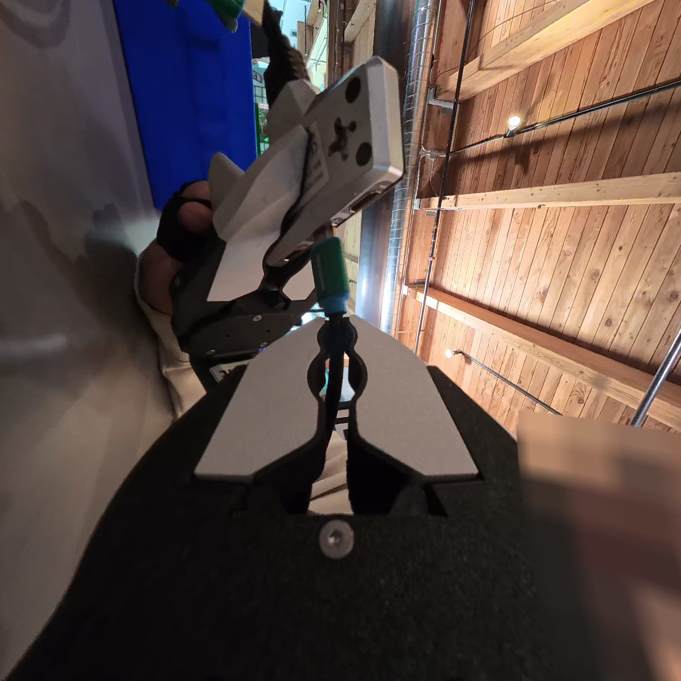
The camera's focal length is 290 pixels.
which is deeper the silver switch at (x=357, y=121) or the blue panel at (x=191, y=92)
(A) the silver switch
(B) the blue panel
B

Measure the blue panel at (x=191, y=92) to the silver switch at (x=357, y=121), straight line.
(A) 25 centimetres
(B) 40 centimetres
A

Need depth of the surface at (x=151, y=594) from the camera.
(A) 2 centimetres
(B) 9 centimetres
(C) 19 centimetres
(D) 4 centimetres
D

What's the camera depth reading for the surface at (x=199, y=289)?
(A) 14 centimetres
(B) 29 centimetres
A

Is the separation between the surface at (x=411, y=378) and the camera under 6.1 centimetres?
(A) Yes
(B) No
B

